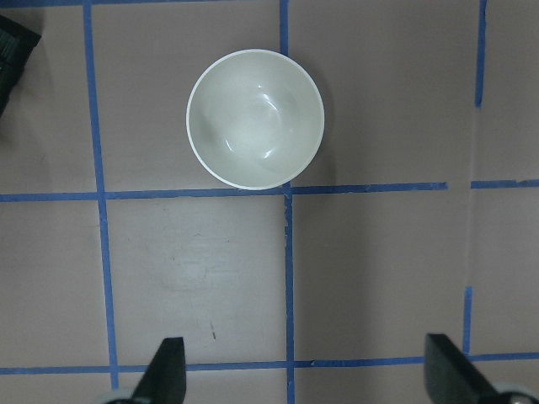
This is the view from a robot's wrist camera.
Identify whether the bowl at pixel (255, 117) is left or right of the gripper in the image. left
Vertically, in the gripper's view, how far is the bowl at pixel (255, 117) from the jaws' center line in centimeters? up 13 centimetres
how far till the fingertips are even with the bowl at pixel (255, 117)
Answer in centimeters. around 35 centimetres
